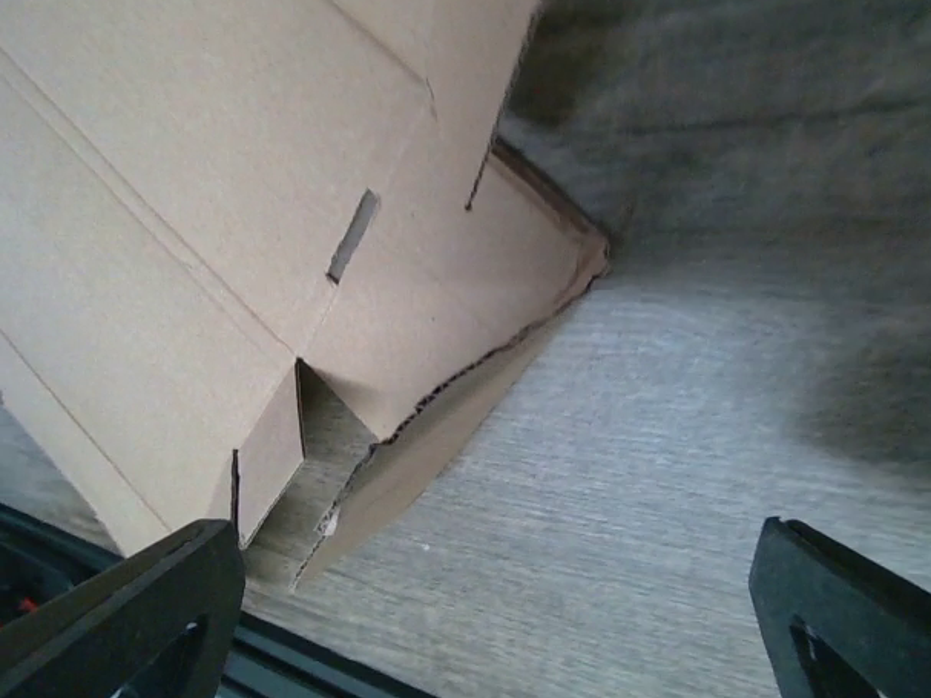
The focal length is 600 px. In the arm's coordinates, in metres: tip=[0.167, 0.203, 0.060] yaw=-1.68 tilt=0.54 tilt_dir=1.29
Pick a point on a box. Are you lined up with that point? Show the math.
Box: at (253, 181)
Where the gripper would land: (608, 426)
Offset right in the image ≈ -0.106 m
Offset up in the image ≈ 0.050 m
Image right, in the arm's axes = (cos(yaw), sin(yaw)) = (cos(-1.68), sin(-1.68)) = (-0.109, -0.994)
Image up, in the arm's axes = (-sin(yaw), cos(yaw)) = (0.994, -0.109)
Move = offset right × image right + offset up × image up = -0.106 × (-0.109, -0.994) + 0.050 × (0.994, -0.109) = (0.061, 0.100) m
Target = tip + move = (0.167, 0.203) + (0.061, 0.100) = (0.228, 0.303) m
Distance to move = √(0.061² + 0.100²) = 0.117 m
Lined up (within 0.02 m)? 0.117 ≥ 0.02, so no
